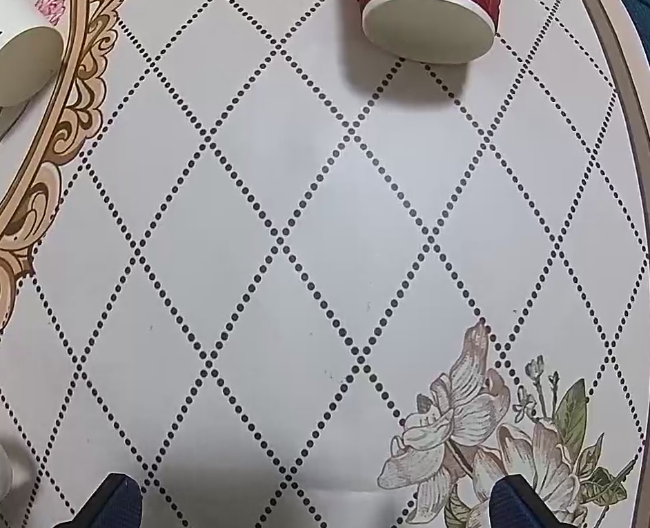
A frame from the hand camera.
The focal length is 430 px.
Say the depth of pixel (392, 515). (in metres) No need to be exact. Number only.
0.17
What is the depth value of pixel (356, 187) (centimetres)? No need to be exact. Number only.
20
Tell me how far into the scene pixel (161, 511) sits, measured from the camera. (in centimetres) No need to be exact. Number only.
17
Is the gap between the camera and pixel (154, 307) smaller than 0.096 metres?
Nope
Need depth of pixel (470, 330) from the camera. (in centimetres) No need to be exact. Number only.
19
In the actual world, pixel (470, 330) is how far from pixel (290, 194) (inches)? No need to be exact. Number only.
4
